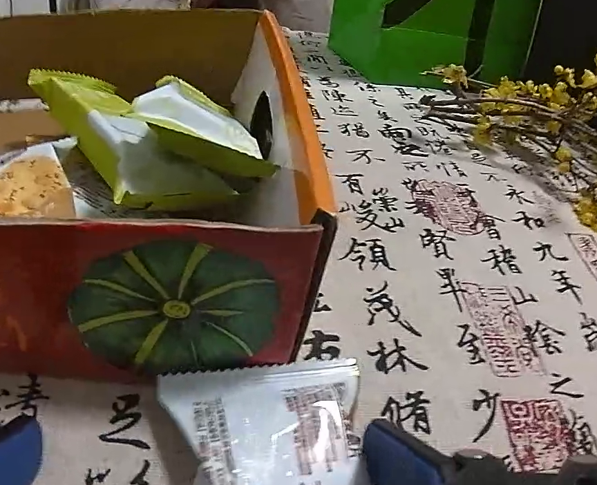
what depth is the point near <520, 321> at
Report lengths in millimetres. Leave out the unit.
221
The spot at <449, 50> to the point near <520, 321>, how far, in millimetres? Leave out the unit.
294
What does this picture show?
A cardboard box holding green and white wrapped packets sits on a cloth covered in Chinese calligraphy, with a small white packet in front of it, yellow flowers to the right and dark gripper fingers at the bottom edge.
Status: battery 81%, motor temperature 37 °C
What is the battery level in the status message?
81%
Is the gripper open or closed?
Open
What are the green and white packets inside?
A cardboard box
